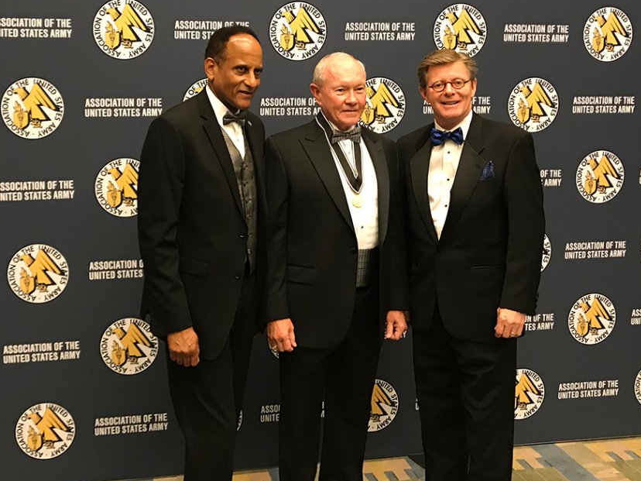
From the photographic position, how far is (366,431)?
2943 mm

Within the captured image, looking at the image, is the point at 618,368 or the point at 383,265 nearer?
the point at 383,265

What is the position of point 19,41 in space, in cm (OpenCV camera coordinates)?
(-116, -77, 307)

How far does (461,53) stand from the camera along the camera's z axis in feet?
8.68

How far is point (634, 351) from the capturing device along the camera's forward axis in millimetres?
3827

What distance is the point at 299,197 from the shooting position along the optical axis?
2642 mm

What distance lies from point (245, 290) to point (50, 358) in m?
1.12

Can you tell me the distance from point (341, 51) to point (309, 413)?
153cm

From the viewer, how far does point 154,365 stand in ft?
11.1

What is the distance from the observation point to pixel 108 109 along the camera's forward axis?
3.18 meters

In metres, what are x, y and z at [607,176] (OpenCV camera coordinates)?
(1.32, -0.29, 3.65)

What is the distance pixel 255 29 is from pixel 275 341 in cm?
133

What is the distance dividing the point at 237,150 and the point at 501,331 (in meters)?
1.07

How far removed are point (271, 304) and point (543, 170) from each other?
1.59 meters

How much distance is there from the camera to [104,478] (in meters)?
3.40

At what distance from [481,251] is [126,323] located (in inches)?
60.0

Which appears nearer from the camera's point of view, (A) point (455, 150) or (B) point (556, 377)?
(A) point (455, 150)

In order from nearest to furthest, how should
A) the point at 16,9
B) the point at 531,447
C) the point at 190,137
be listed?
the point at 190,137 < the point at 16,9 < the point at 531,447

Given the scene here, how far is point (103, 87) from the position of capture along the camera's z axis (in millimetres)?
3159

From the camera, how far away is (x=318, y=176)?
264 centimetres

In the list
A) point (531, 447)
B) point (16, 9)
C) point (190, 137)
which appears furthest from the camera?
point (531, 447)

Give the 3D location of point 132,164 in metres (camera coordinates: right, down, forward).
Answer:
(-0.76, -0.31, 3.23)
